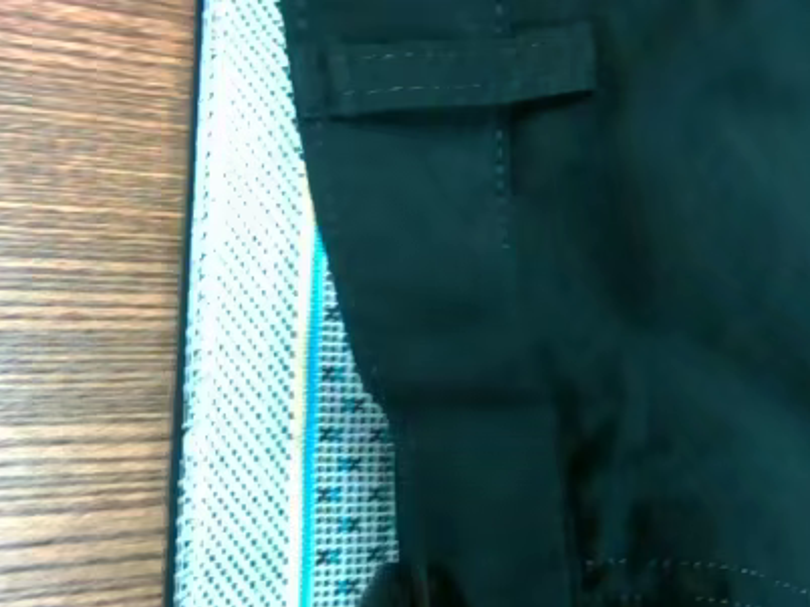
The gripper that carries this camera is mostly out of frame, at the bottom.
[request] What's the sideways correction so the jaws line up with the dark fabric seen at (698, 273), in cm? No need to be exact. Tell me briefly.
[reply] Best guess: 6 centimetres to the right.
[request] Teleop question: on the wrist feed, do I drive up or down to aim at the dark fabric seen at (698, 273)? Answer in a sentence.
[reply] Shift up, then it points at the dark fabric seen at (698, 273).
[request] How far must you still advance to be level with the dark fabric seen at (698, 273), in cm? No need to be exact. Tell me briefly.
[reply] Close to 7 centimetres.
